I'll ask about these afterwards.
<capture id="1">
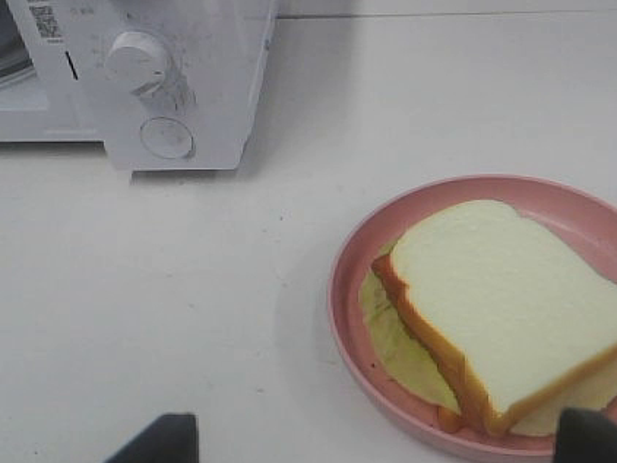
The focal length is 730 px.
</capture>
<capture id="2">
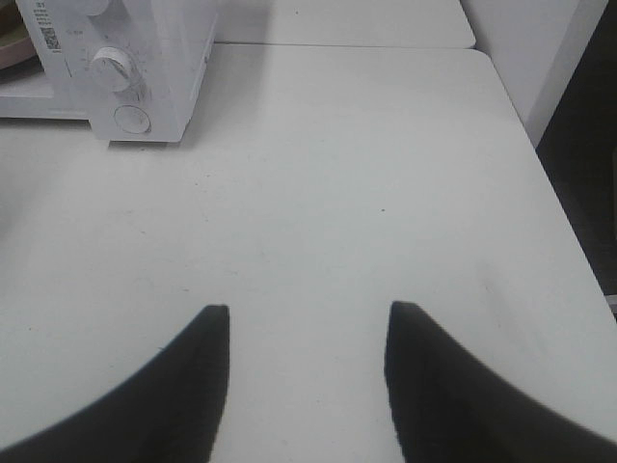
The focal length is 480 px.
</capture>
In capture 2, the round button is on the left.
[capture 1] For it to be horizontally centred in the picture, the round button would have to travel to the right.
